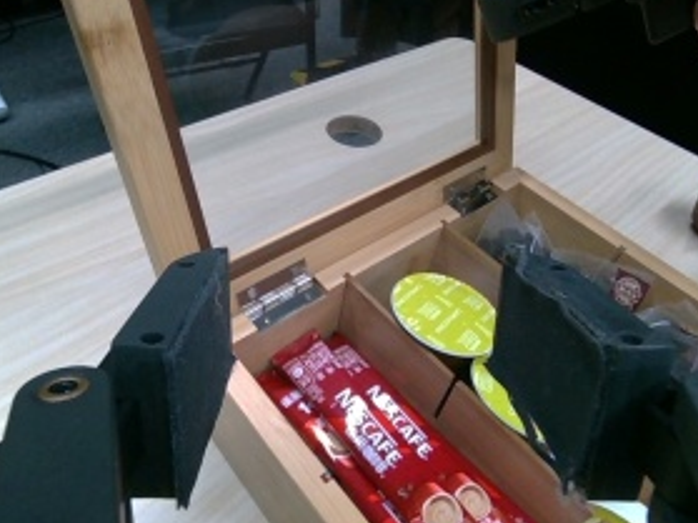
* **camera range to the point at (441, 161) (cm):** 30.8
* **est. distance the point at (158, 454) to the point at (441, 161) (cm):** 26.1
* **range the point at (376, 334) to the point at (313, 291) (cm):** 3.6
* **distance camera to the point at (466, 248) (cm):** 28.9
* **nearer item, the point at (241, 434) vs the point at (376, 334):** point at (241, 434)
* **the point at (466, 248) to the point at (241, 434) straight line (cm):** 14.8
* **the point at (313, 291) depth estimate (cm):** 25.4
